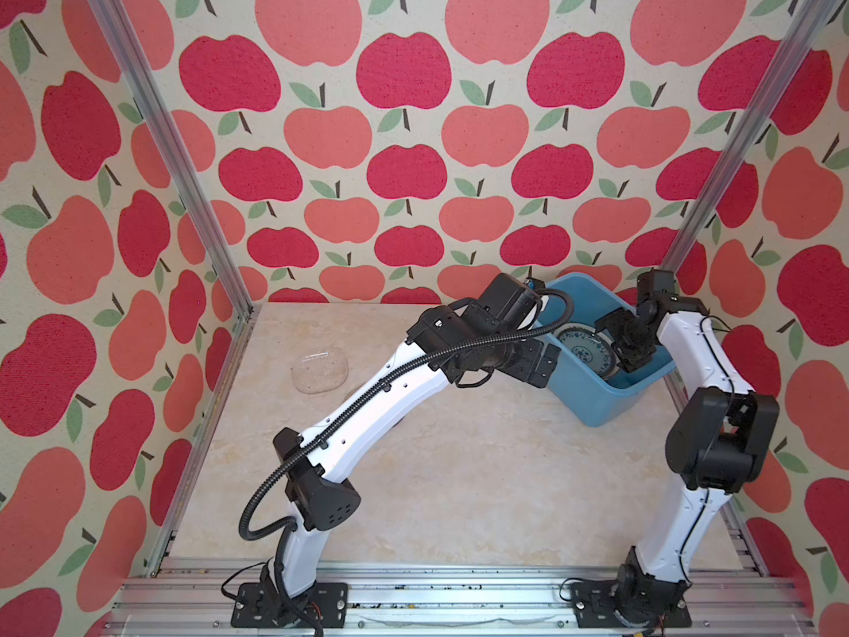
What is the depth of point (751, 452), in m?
0.527
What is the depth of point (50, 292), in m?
0.614
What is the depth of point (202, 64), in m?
0.800
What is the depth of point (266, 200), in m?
1.011
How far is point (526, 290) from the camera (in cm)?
51.8
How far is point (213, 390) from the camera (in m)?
1.109
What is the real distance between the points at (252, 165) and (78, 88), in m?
0.324
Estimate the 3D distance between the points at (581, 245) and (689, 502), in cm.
73.6
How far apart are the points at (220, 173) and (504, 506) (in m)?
0.969
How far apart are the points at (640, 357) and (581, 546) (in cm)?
39.2
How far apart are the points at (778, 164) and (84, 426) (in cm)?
133.8
